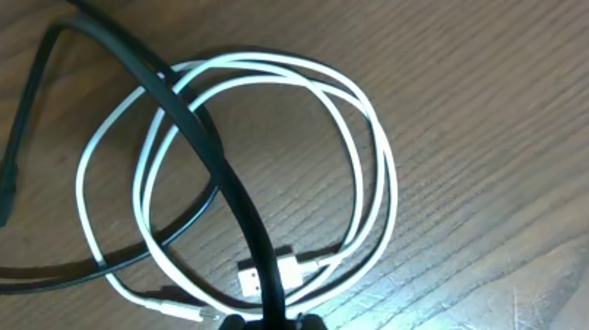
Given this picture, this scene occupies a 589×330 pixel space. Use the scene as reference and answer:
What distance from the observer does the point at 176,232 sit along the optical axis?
0.201 metres

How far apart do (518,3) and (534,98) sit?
4.3 cm

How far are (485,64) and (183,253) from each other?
157 mm

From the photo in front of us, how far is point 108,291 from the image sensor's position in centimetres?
20.1

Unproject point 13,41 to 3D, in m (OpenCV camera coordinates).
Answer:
(-0.119, -0.053, 0.197)

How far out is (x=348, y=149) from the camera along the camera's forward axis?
20.9 cm

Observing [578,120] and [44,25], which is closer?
[44,25]

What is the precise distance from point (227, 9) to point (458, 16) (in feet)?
0.333

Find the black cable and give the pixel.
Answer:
[186,130]

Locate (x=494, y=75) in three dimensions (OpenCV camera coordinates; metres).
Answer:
(0.089, -0.040, 0.215)

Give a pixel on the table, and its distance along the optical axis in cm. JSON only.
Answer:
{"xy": [563, 85], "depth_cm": 21.8}

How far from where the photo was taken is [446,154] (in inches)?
8.40

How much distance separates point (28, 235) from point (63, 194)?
0.076 ft

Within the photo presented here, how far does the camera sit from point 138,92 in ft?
0.660

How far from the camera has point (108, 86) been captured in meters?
0.200

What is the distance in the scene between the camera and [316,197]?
8.20 inches

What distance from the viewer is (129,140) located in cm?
20.1

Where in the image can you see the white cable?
(389, 196)
